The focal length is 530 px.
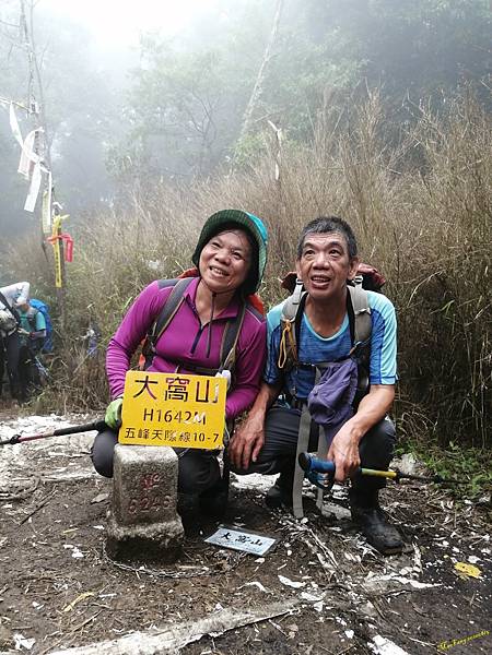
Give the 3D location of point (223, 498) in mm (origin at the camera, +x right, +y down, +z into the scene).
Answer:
(-99, 756, 2357)

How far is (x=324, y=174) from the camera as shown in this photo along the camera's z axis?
4344mm

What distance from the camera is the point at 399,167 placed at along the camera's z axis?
4.38m

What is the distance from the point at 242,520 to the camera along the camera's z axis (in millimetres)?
2373

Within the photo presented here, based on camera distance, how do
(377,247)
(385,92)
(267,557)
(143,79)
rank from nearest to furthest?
(267,557), (377,247), (385,92), (143,79)

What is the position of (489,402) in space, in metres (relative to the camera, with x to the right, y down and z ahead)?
(1.30, 0.40, 2.85)

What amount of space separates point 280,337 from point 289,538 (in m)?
0.83

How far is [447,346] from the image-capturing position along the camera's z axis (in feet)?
9.92

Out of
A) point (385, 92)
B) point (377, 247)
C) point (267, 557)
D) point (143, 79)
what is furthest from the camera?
point (143, 79)

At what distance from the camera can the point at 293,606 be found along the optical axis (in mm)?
1719

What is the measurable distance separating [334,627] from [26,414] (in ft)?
12.1

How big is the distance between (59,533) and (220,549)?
67cm

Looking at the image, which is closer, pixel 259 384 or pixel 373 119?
pixel 259 384

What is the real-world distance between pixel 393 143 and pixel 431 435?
328 centimetres

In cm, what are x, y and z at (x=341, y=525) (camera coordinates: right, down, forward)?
(41, 86, 231)

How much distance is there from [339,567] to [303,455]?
42cm

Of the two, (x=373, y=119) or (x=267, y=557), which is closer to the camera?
(x=267, y=557)

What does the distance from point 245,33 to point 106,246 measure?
577 inches

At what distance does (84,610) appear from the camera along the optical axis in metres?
1.66

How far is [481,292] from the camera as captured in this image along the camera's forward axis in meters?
2.82

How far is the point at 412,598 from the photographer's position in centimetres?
182

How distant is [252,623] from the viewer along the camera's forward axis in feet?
5.33

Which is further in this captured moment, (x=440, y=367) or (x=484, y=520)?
(x=440, y=367)
